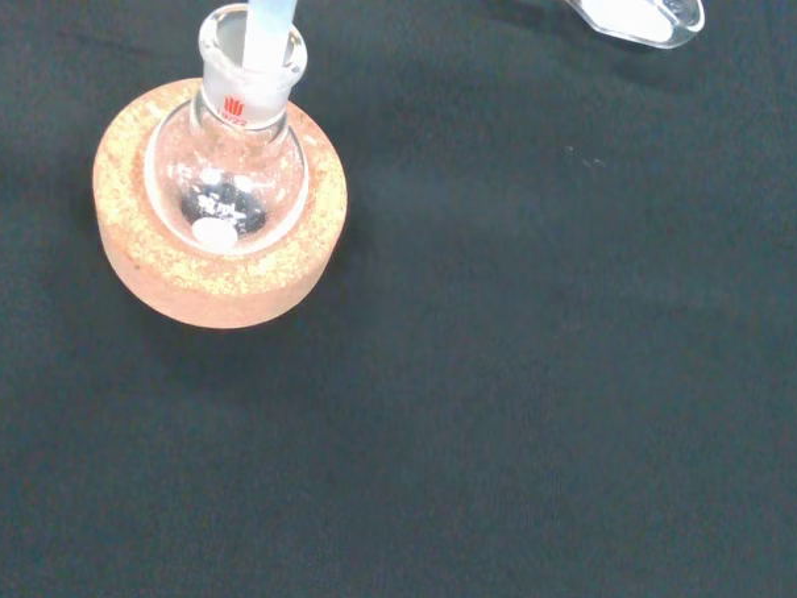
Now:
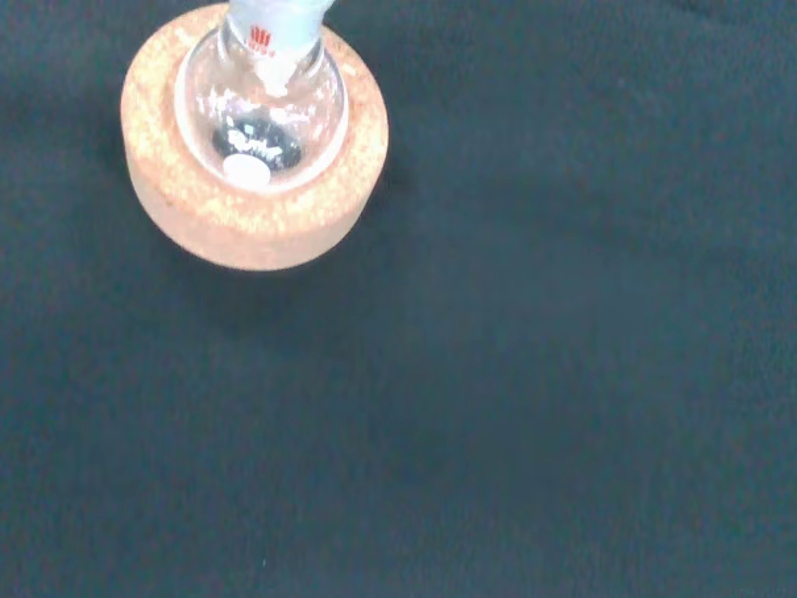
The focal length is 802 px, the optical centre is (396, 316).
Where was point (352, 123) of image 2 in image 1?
[312, 190]
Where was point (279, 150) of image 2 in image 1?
[243, 216]
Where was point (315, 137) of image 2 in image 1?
[279, 202]
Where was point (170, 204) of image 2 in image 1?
[138, 268]
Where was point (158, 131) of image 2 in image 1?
[128, 198]
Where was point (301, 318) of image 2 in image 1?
[264, 374]
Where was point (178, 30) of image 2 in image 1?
[149, 104]
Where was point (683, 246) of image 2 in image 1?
[631, 303]
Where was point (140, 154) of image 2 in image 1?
[110, 220]
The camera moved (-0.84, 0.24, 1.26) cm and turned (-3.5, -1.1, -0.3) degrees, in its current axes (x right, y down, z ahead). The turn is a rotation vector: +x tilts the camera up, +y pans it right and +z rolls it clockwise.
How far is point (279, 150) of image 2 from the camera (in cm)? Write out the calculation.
Same point in image 1: (243, 216)
Lens distortion: small
With the camera's turn undone = (243, 216) rotated by (3.5, 1.1, 0.3) degrees = (258, 165)
Shift in x = 258 - 279 = -21 px
Pixels from centre = 258 - 396 = -138 px
Depth = (focal length * move right - pixels from centre * move ahead) / shift = (802 * (-0.84) - (-138) * 1.26) / (-21) = (-673.68 - (-173.88)) / (-21) = -499.8 / (-21) = 23.8 cm
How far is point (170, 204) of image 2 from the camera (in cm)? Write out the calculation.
Same point in image 1: (138, 268)
Lens distortion: small
With the camera's turn undone = (138, 268) rotated by (3.5, 1.1, 0.3) degrees = (154, 218)
Shift in x = 154 - 170 = -16 px
Pixels from centre = 154 - 396 = -242 px
Depth = (focal length * move right - pixels from centre * move ahead) / shift = (802 * (-0.84) - (-242) * 1.26) / (-16) = (-673.68 - (-304.92)) / (-16) = -368.76 / (-16) = 23.0 cm
